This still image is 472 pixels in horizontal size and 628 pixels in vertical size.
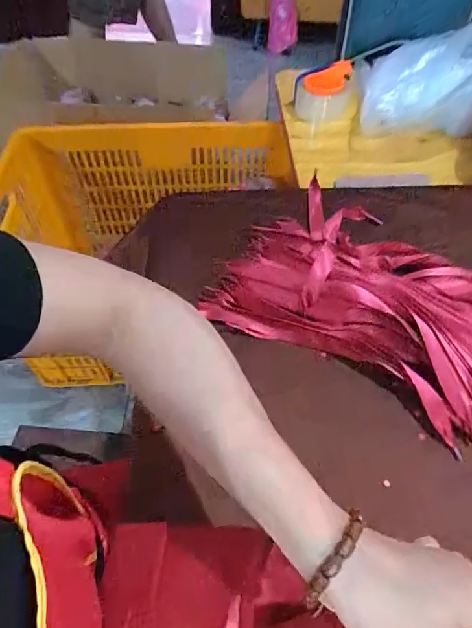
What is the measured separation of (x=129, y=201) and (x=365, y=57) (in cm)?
71.8

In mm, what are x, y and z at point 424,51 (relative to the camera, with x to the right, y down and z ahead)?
(358, -499, 771)

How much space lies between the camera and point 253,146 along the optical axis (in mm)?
1037

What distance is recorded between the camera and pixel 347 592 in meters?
0.19

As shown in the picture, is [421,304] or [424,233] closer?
[421,304]

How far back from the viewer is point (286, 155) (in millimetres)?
1047

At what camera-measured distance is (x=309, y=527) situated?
207mm

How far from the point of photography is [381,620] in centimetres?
18.7

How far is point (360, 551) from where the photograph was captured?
20.0 centimetres

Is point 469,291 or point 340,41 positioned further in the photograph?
point 340,41

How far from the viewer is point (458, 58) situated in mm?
684

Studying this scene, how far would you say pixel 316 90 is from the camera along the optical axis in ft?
2.81

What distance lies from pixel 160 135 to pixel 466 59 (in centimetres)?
64.0

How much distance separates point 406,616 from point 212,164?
3.390 ft

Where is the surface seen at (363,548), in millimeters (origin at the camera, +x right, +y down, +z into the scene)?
(63, 116, 201)

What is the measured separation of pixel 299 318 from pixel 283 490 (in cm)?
25.1

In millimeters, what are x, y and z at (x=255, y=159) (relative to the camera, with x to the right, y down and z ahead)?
(50, -408, 1072)

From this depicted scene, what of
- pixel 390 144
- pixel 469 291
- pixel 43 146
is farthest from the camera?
pixel 43 146

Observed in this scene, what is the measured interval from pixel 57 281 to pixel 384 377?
0.32m

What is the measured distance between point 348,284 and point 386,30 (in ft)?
3.13

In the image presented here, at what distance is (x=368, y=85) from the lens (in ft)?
2.73

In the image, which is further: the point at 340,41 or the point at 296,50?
the point at 296,50

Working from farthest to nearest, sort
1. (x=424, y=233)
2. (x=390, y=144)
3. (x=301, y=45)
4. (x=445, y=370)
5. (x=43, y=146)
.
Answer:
(x=301, y=45) → (x=43, y=146) → (x=390, y=144) → (x=424, y=233) → (x=445, y=370)
